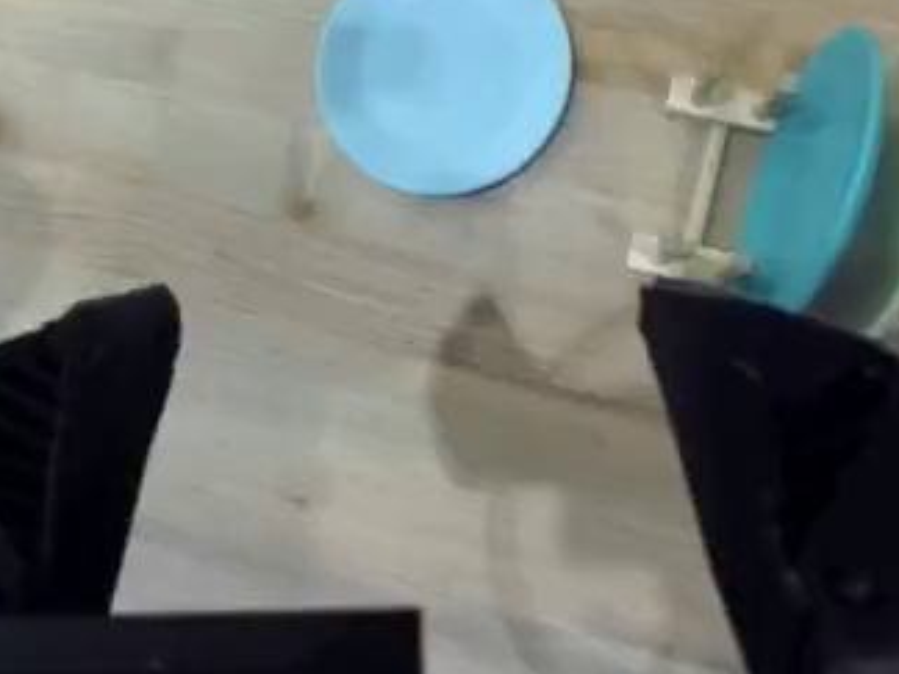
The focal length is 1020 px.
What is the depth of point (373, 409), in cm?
45.0
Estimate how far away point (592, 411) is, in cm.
43.1
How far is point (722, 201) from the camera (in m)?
0.43
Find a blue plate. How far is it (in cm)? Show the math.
Position in the image: (442, 48)
Opposite edges: (317, 69), (570, 69)
Apparent size = 570 - 317 = 253 px
True size ~ 11.3 cm
Distance from the camera = focal length * true size / apparent size = 1020 * 11.3 / 253 = 45.6 cm
